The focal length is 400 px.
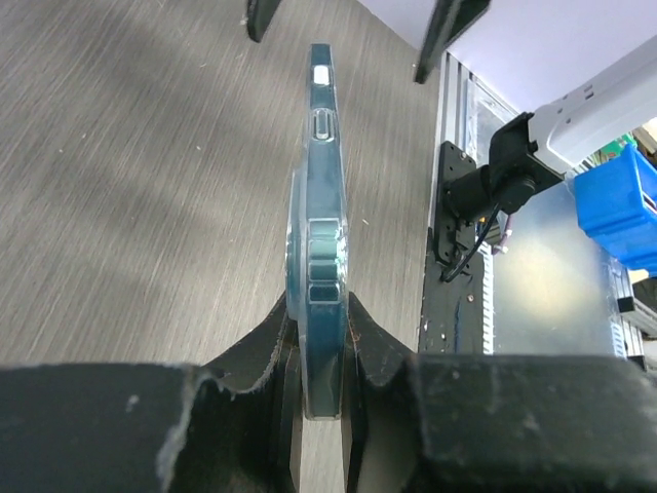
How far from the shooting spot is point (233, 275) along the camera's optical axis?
0.348 meters

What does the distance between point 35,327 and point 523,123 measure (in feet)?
1.616

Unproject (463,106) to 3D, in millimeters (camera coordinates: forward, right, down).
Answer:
(667, 223, -237)

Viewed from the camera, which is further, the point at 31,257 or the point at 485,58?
the point at 485,58

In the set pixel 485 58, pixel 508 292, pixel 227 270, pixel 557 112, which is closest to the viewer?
pixel 227 270

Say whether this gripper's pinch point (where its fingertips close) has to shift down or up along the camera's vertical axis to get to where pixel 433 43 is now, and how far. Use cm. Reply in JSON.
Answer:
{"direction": "up", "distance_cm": 11.4}

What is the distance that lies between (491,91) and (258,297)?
0.619 metres

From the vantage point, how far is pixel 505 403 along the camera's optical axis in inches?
1.27

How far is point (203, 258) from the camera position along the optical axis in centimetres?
33.7

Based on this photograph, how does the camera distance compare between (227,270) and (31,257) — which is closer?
(31,257)

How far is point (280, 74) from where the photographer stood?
454 mm

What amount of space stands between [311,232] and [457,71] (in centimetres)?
71.4

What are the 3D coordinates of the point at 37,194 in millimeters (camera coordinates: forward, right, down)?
(282, -207, -38)

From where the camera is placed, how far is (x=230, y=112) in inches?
15.71

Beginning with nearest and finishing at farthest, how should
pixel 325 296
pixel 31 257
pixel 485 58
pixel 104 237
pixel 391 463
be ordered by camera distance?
pixel 391 463
pixel 325 296
pixel 31 257
pixel 104 237
pixel 485 58

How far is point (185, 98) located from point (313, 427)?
0.320m

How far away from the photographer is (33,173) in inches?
11.24

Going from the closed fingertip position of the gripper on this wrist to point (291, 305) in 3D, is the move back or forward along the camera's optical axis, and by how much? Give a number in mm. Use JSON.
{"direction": "back", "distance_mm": 44}

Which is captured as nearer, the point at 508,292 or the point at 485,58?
the point at 508,292

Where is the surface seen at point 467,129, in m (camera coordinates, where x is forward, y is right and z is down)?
(0.648, 0.223, -0.192)

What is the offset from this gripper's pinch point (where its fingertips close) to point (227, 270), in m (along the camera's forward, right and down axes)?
(0.197, -0.084, 0.001)

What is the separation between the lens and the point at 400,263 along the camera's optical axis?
18.41 inches

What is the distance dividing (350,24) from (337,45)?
0.199ft

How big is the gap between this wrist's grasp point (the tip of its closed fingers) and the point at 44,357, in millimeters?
216

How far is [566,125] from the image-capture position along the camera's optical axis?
397 millimetres

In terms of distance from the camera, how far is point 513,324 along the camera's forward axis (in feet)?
1.814

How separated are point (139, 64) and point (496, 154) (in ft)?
1.270
